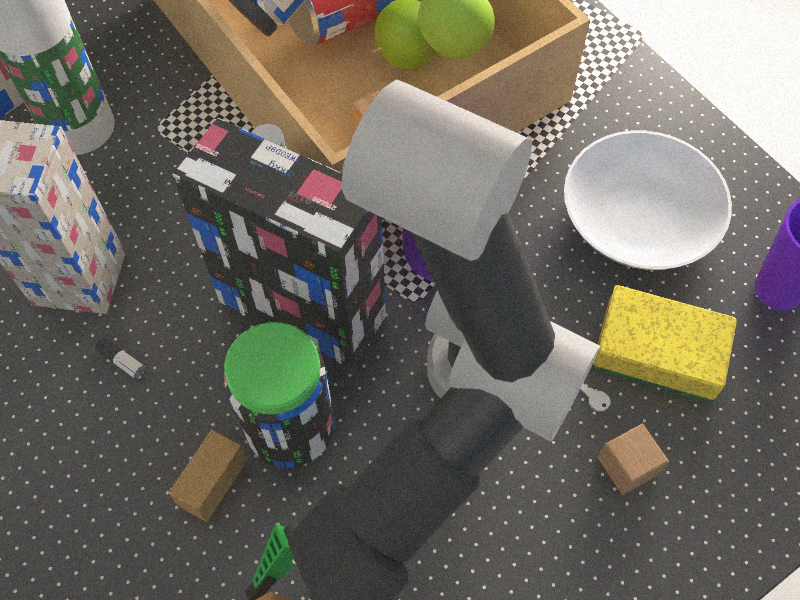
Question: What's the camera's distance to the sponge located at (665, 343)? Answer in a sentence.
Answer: It's 845 millimeters away.

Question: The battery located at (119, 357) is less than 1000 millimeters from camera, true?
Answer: Yes.

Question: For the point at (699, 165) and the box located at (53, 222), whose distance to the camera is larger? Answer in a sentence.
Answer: The point at (699, 165) is further away.

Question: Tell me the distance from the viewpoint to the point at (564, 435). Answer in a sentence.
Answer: The point at (564, 435) sits about 844 millimeters away.

